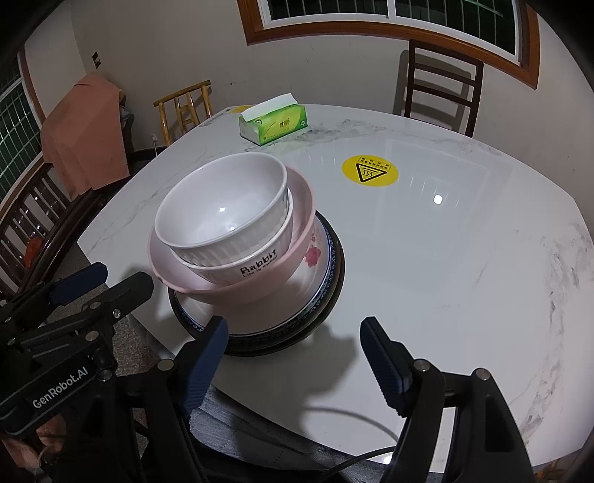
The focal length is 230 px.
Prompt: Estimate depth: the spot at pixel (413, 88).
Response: approximately 68.7 cm

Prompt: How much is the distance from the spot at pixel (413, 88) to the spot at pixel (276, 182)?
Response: approximately 99.7 cm

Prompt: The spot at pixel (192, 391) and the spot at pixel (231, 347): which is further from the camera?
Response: the spot at pixel (231, 347)

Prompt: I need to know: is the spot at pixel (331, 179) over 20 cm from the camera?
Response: yes

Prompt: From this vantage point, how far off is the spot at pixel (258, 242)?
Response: approximately 14.7 cm

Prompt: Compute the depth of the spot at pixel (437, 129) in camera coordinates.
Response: approximately 44.1 cm

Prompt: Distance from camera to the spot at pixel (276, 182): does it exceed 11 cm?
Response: yes

